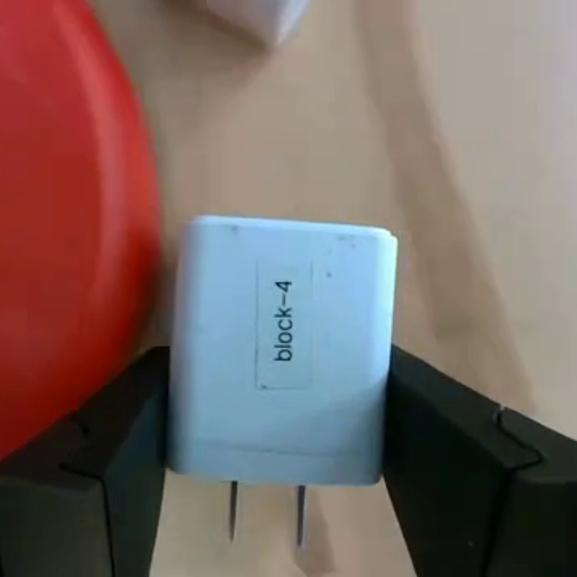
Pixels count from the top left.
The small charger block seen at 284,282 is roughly 1.4 inches across.
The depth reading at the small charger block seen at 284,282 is 3.4 inches.
